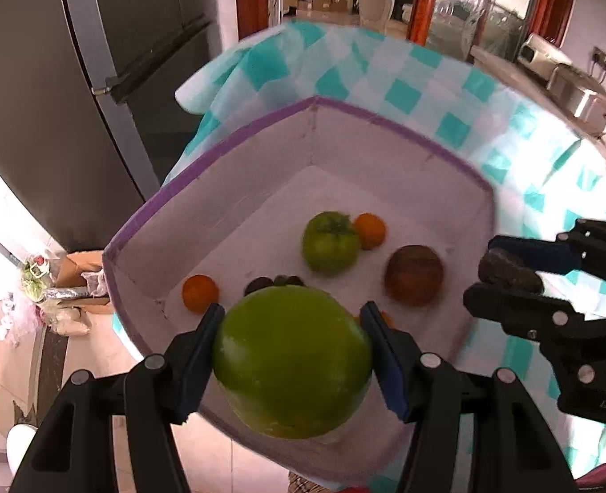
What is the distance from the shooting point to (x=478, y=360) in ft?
0.85

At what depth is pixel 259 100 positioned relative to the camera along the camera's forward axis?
29.7 centimetres

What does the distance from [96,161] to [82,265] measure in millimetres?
597

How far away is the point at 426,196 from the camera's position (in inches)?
12.85

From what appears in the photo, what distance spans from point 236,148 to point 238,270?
0.451ft

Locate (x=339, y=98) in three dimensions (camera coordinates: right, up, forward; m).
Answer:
(0.060, 0.233, 0.388)

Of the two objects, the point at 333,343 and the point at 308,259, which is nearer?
the point at 333,343

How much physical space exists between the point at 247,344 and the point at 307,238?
0.704 ft

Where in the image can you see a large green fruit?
[293,361]

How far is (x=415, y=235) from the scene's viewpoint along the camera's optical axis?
0.35m

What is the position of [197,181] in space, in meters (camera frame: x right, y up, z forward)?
(-0.102, 0.064, 0.248)

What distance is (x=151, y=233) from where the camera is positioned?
224mm

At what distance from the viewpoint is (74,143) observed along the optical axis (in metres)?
0.44

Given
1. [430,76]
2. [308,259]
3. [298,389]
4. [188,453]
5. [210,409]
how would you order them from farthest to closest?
[188,453] → [430,76] → [308,259] → [210,409] → [298,389]

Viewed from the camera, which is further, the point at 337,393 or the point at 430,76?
the point at 430,76

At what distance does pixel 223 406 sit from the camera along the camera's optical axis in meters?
0.16

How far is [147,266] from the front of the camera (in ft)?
0.78

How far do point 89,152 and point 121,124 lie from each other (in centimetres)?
14.2
